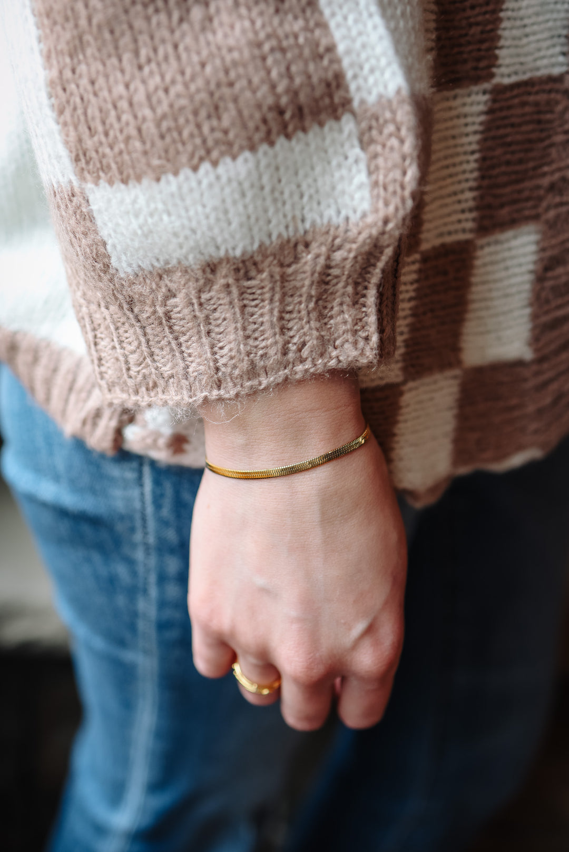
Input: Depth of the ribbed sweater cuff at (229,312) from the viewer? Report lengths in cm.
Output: about 30.8 cm
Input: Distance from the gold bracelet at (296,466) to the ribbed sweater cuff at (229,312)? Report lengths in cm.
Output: about 6.1 cm
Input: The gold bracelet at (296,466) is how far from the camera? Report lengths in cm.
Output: about 32.5 cm
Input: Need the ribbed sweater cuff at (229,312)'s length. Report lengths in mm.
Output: about 110 mm
